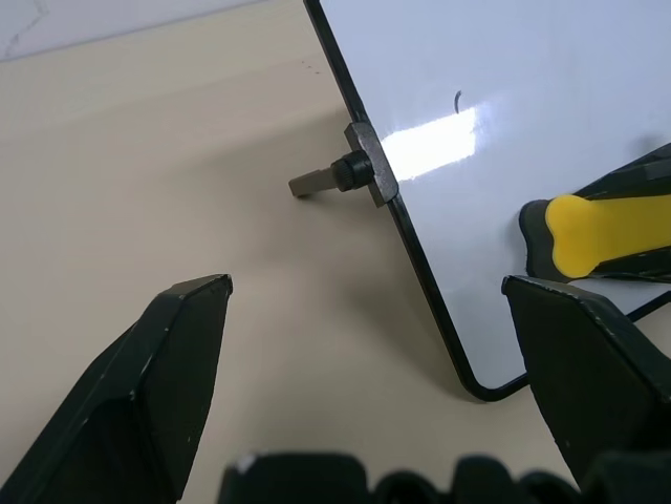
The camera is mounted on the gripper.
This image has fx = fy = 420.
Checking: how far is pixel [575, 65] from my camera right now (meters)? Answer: 0.183 meters
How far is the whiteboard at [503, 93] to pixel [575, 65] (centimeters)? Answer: 4.1 centimeters
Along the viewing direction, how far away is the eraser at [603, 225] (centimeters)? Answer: 15.6 centimeters
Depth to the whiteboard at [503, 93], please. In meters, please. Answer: 0.174 meters
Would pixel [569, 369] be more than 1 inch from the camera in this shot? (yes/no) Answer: yes
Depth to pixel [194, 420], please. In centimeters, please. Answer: 7.8 centimeters
